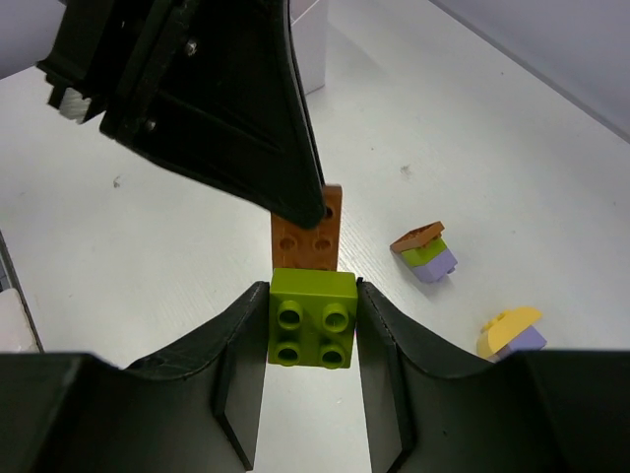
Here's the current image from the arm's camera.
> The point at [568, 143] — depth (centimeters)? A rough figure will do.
48 centimeters.
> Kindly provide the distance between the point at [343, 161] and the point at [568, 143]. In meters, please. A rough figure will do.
0.29 meters.
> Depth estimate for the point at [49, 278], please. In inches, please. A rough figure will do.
17 inches.
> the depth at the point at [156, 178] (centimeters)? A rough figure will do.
48 centimeters.
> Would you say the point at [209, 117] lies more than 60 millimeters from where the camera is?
Yes.
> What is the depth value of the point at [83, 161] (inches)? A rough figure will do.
19 inches.
